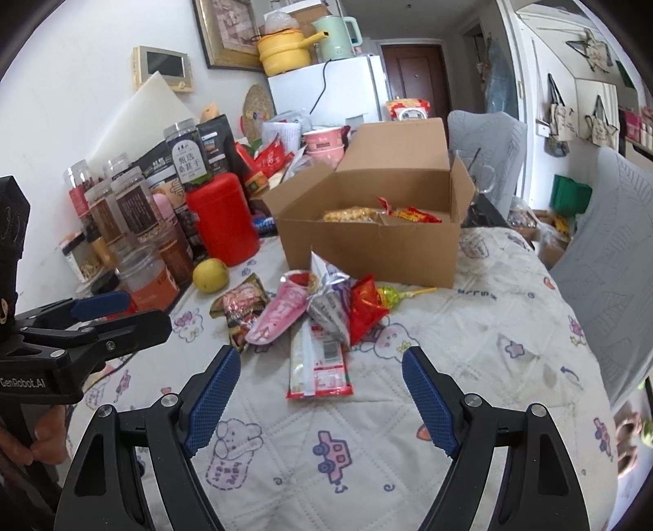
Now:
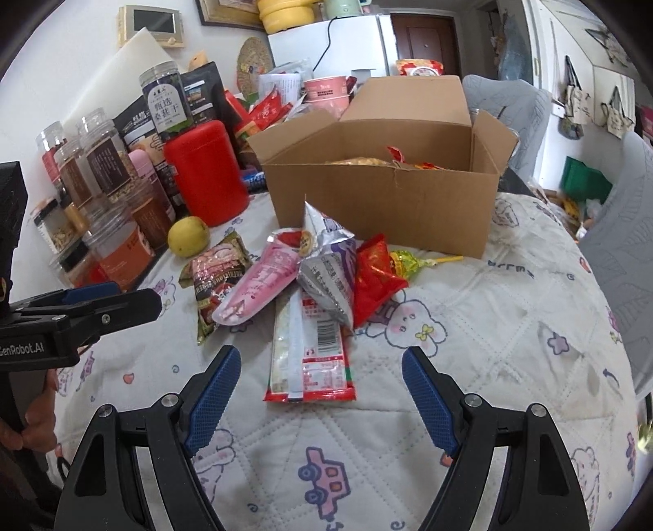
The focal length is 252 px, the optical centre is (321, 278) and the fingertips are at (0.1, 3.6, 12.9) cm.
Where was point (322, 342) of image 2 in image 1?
[327, 356]
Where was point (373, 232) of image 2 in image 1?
[364, 273]
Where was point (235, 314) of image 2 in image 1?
[263, 337]
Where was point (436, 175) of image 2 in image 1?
[410, 227]
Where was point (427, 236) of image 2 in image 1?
[407, 274]
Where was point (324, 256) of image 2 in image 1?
[327, 294]
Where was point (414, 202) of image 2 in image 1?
[395, 249]
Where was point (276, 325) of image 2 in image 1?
[292, 345]
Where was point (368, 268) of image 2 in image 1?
[360, 301]
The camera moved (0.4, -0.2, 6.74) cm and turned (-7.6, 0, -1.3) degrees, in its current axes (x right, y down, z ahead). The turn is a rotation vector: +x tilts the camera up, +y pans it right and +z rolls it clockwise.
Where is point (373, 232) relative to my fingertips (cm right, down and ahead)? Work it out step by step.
Match in image 1: (364, 273)
Lens distortion: small
Corrected for the turn = (364, 273) rotated by (7.6, 0, 1.3) degrees = (365, 240)
Disparity in x = 365 − 373 = -8 px, too small to triangulate
Depth ≈ 24.3 cm
Right of the camera ≈ 5.2 cm
Down from the camera ≈ -4.6 cm
Offset = (right, down, depth) − fingertips = (5.2, -4.6, 24.3) − (0.1, 3.6, 12.9) = (5.1, -8.2, 11.4) cm
Between the fingers? no
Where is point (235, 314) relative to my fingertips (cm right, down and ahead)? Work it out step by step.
Match in image 1: (263, 337)
Lens distortion: small
Corrected for the turn = (263, 337) rotated by (7.6, 0, 1.3) degrees = (263, 301)
Disparity in x = 263 − 235 = 28 px
Pixels from centre = 263 − 321 = -58 px
Depth = (focal length × move right − pixels from centre × move ahead) / disparity = (252 × 0.4 − (-58) × 6.74) / 28 = (100.8 − (-390.92)) / 28 = 491.72 / 28 = 17.6 cm
Right of the camera ≈ -6.3 cm
Down from the camera ≈ 2.6 cm
Offset = (right, down, depth) − fingertips = (-6.3, 2.6, 17.6) − (0.1, 3.6, 12.9) = (-6.4, -1.0, 4.7) cm
Between the fingers? no
